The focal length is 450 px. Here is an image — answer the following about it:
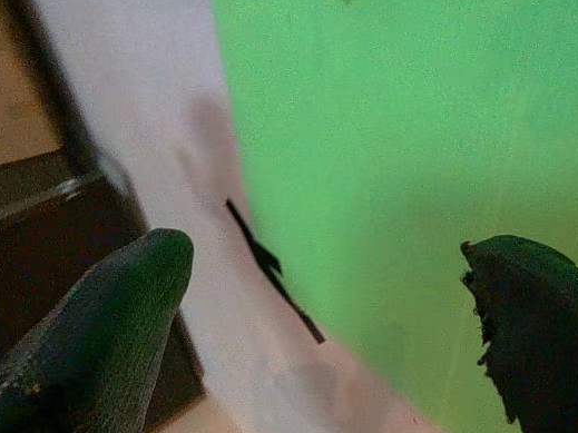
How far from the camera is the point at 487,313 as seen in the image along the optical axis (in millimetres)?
96

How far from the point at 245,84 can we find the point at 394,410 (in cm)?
22.9

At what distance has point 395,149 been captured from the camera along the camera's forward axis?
0.188 metres

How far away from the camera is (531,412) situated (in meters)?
0.080

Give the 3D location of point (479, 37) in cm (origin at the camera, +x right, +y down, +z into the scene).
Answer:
(6.0, -5.6, 13.9)

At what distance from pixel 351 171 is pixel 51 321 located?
0.554 ft

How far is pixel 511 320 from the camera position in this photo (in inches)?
3.37

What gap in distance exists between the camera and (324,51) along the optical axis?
0.195 meters

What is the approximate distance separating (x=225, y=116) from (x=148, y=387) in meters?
0.241

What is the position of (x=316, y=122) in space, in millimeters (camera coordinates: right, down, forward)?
(14, -46, 222)

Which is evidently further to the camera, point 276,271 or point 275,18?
point 276,271

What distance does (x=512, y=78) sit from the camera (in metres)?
0.136

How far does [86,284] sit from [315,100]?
0.533ft

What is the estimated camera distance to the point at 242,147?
0.995 ft

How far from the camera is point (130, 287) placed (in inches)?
2.89

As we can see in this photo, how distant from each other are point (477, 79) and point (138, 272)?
0.123 meters

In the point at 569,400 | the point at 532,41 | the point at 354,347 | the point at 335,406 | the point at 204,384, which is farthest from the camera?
the point at 204,384

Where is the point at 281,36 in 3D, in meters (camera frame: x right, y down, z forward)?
(-0.004, -0.086, 0.213)

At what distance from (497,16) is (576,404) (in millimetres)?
110

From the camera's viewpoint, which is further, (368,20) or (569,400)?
(368,20)

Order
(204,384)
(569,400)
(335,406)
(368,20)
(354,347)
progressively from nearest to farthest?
1. (569,400)
2. (368,20)
3. (354,347)
4. (335,406)
5. (204,384)

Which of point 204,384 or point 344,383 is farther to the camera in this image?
point 204,384

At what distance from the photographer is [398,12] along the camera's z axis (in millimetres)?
157
